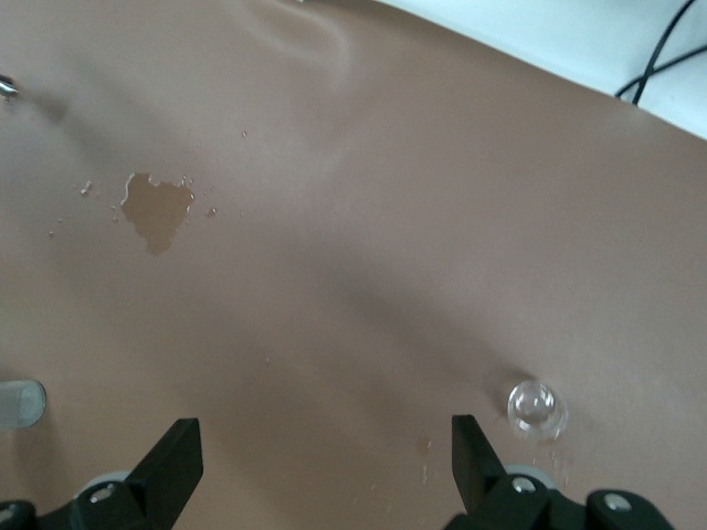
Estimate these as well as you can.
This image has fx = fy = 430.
Measured from the camera, the closer of the surface at (630,99) and the surface at (675,437) is the surface at (675,437).
Of the surface at (531,266) and the surface at (281,223), the one sitting further away is the surface at (281,223).
Seen from the camera, the surface at (339,497) lies at a depth of 48.7 cm.
The surface at (50,91) appears at a camera distance of 80.8 cm.
